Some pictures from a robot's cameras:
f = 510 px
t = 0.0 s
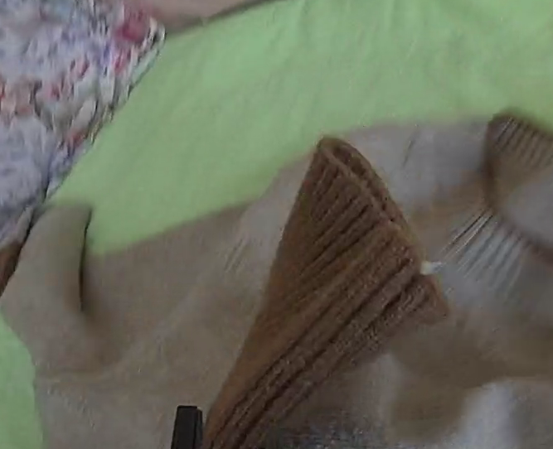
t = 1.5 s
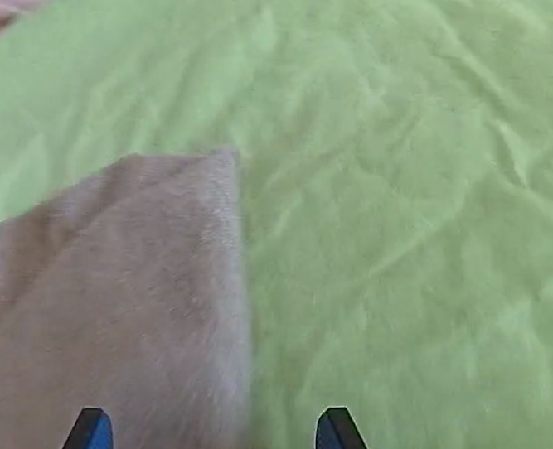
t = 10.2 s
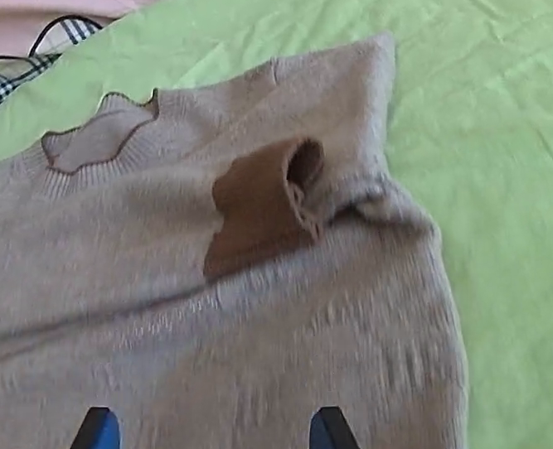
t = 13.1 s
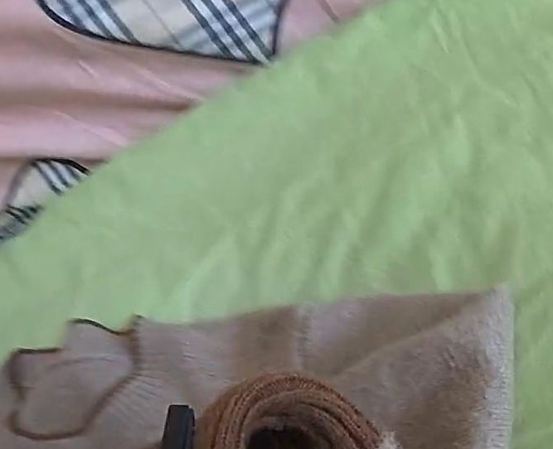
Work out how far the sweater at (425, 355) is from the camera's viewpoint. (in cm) About 16.6 centimetres
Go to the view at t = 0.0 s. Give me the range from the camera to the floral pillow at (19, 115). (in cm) About 53.0 centimetres
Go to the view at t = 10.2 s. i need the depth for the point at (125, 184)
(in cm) About 32.8 centimetres
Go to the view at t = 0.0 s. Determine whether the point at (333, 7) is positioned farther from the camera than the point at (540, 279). Yes
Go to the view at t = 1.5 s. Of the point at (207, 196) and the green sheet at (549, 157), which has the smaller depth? The green sheet at (549, 157)
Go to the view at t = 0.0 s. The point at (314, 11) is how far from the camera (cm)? About 36.3 centimetres
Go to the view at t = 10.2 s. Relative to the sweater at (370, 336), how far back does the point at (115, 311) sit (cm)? About 8.0 centimetres
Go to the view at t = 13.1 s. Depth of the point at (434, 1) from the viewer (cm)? About 31.1 centimetres
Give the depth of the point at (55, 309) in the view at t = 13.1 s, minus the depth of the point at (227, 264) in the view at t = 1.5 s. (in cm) 19.7 centimetres
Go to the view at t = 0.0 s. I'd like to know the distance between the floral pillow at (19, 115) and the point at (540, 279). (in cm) About 55.4 centimetres
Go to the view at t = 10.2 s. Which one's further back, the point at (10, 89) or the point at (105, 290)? The point at (10, 89)
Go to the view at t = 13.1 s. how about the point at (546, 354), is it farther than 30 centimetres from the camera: No
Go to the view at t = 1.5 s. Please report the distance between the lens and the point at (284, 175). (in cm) About 18.5 centimetres
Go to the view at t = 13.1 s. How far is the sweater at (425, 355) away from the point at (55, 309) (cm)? About 29.8 centimetres
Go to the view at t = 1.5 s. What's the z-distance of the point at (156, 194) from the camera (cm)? About 19.8 centimetres
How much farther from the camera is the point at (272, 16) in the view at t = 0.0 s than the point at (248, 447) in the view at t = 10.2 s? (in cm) 21.9 centimetres
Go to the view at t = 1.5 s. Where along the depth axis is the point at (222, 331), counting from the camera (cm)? About 15.2 centimetres
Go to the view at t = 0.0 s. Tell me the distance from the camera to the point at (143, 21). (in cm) About 55.4 centimetres
